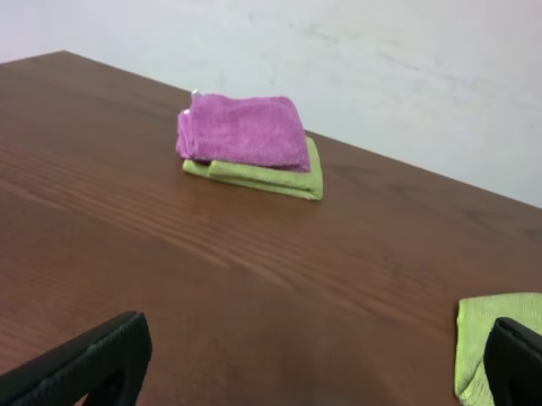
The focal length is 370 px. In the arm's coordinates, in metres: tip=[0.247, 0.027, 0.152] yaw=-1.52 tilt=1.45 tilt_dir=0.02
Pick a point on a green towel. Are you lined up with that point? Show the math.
Green towel: at (540, 310)
Going straight down, the gripper lands: below the picture
Error right in the picture ≈ 0.285 m
Error up in the picture ≈ 0.196 m
Picture right, in the arm's axes = (cos(yaw), sin(yaw)) = (cos(-1.52), sin(-1.52)) = (0.051, -0.999)
Picture up, in the arm's axes = (-sin(yaw), cos(yaw)) = (0.999, 0.051)
Move = error right × picture right + error up × picture up = 0.285 × (0.051, -0.999) + 0.196 × (0.999, 0.051) = (0.210, -0.275) m
New position = tip + move = (0.247, 0.027) + (0.210, -0.275) = (0.457, -0.248) m
Length of the move = √(0.210² + (-0.275)²) = 0.346 m
Lined up (within 0.02 m)? 0.346 ≥ 0.02, so no
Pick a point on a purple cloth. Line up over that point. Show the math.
Purple cloth: at (234, 130)
Going straight down, the gripper lands: below the picture
Error right in the picture ≈ -0.071 m
Error up in the picture ≈ 0.355 m
Picture right, in the arm's axes = (cos(yaw), sin(yaw)) = (cos(-1.52), sin(-1.52)) = (0.051, -0.999)
Picture up, in the arm's axes = (-sin(yaw), cos(yaw)) = (0.999, 0.051)
Move = error right × picture right + error up × picture up = -0.071 × (0.051, -0.999) + 0.355 × (0.999, 0.051) = (0.351, 0.089) m
New position = tip + move = (0.247, 0.027) + (0.351, 0.089) = (0.598, 0.116) m
Length of the move = √(0.351² + 0.089²) = 0.362 m
Lined up before the move (within 0.02 m)? 0.362 ≥ 0.02, so no
